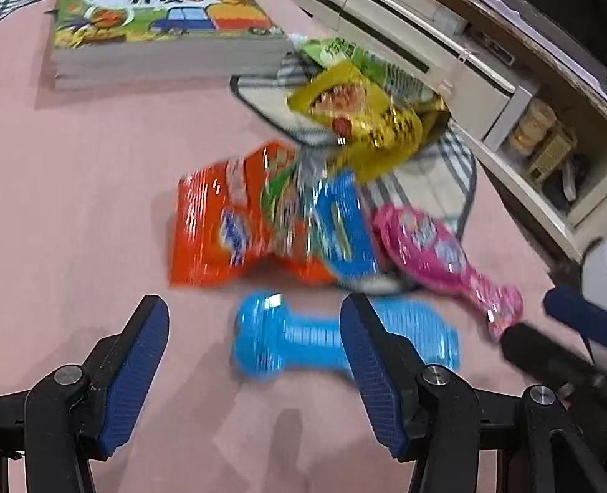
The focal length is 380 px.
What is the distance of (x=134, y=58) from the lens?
18.6 centimetres

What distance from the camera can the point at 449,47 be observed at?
0.864m

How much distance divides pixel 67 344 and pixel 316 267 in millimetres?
104

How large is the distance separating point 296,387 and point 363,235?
0.070 meters

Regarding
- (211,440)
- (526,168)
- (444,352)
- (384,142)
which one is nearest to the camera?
(211,440)

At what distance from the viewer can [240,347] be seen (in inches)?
5.42

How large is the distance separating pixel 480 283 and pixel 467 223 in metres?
0.046

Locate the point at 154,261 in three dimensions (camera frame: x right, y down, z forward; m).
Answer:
(-0.061, 0.007, 0.150)

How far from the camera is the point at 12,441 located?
58 mm

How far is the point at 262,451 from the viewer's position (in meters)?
0.125

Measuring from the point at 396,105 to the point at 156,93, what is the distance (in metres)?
0.136

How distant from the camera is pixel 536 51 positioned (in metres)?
0.721

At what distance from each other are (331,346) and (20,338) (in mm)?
121

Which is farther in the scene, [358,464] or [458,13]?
[458,13]

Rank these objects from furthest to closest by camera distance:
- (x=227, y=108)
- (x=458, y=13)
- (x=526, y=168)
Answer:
(x=526, y=168) > (x=458, y=13) > (x=227, y=108)

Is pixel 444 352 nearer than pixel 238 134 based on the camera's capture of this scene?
Yes

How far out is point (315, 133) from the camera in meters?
0.217

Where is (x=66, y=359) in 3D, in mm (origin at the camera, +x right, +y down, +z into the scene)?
(-85, 45, 118)

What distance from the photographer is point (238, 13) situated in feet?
0.751

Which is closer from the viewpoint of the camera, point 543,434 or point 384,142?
point 543,434

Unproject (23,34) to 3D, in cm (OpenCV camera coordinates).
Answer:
(-20.5, -15.4, 19.6)

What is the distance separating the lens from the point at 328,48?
230 millimetres

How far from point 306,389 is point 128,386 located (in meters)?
0.079
